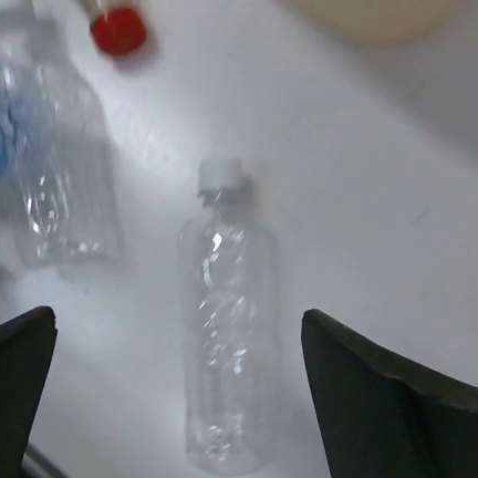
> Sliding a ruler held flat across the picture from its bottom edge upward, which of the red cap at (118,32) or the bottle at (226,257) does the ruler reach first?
the bottle
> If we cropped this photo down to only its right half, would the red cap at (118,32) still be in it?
no
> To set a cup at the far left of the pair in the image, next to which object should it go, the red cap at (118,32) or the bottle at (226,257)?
the red cap
